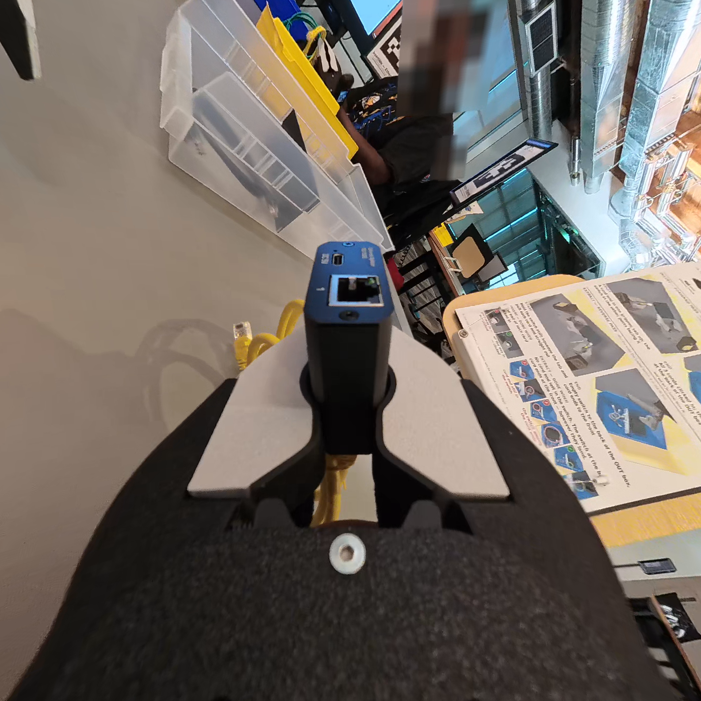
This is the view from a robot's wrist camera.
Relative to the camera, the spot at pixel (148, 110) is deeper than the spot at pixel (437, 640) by 24.8 cm.
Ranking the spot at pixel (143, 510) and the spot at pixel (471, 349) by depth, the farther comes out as the spot at pixel (471, 349).
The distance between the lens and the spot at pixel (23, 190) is 16.8 cm.
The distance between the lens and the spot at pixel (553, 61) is 418.3 cm.
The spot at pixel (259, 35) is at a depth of 35.6 cm.
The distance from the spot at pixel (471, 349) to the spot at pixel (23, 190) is 42.9 cm.
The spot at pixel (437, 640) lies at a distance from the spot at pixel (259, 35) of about 54.1 cm.
